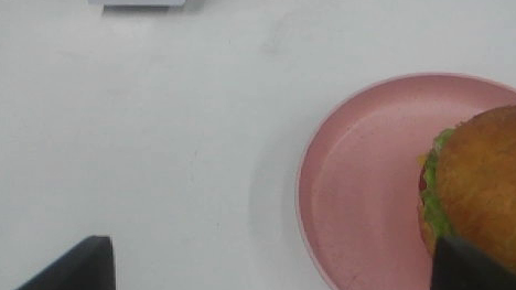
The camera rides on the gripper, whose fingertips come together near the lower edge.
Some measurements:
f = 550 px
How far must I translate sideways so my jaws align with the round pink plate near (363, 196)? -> Right 6.8 centimeters.
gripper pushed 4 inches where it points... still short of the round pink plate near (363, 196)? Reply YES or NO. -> YES.
